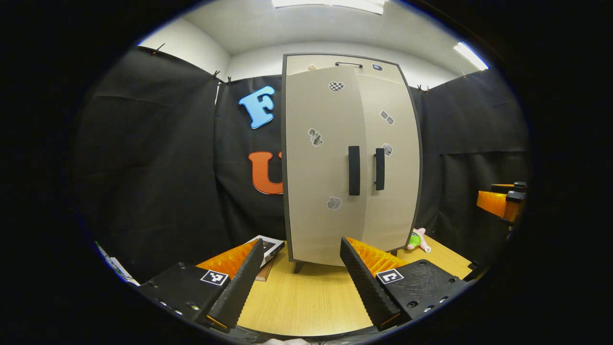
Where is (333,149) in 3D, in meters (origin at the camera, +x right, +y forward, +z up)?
(0.074, 0.404, 0.077)

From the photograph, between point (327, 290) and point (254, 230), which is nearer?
point (327, 290)

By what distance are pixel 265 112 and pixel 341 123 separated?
0.751 metres

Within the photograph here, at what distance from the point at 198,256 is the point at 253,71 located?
1776 mm

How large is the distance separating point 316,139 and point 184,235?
87.6 cm

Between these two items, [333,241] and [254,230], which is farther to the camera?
[254,230]

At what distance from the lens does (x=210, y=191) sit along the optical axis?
32.60 inches

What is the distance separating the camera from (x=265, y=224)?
980 millimetres

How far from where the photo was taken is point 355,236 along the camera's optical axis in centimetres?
41.0

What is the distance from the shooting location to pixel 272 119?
0.953 meters

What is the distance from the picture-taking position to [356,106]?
0.354 metres

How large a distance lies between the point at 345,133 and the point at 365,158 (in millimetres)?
92

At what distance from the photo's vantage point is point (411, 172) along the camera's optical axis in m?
0.434

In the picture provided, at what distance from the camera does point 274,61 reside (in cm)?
109.4

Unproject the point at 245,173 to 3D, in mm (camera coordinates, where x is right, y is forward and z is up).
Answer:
(-391, 941, 12)

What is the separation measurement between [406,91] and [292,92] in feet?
1.427

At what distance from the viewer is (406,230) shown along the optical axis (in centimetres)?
46.9

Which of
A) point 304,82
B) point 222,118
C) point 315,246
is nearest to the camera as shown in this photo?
point 304,82

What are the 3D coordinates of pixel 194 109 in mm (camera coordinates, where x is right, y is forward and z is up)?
(-673, 668, 447)

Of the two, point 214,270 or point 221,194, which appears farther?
point 221,194

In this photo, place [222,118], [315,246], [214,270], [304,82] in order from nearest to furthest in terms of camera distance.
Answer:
[214,270] < [304,82] < [315,246] < [222,118]

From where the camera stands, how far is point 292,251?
1.605 ft

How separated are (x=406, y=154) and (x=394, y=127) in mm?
108
